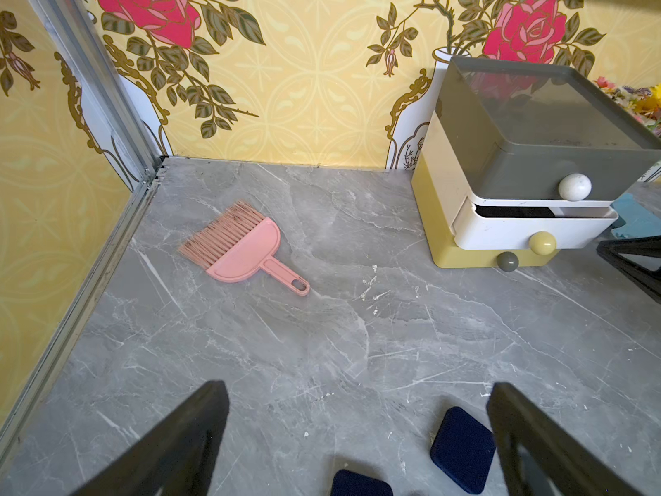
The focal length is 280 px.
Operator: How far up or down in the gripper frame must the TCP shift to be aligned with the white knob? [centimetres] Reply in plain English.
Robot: Shift 0.2 centimetres up to line up.
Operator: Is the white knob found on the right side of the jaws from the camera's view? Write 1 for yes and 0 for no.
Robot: 1
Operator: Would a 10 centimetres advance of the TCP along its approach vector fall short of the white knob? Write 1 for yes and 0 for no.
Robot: 1
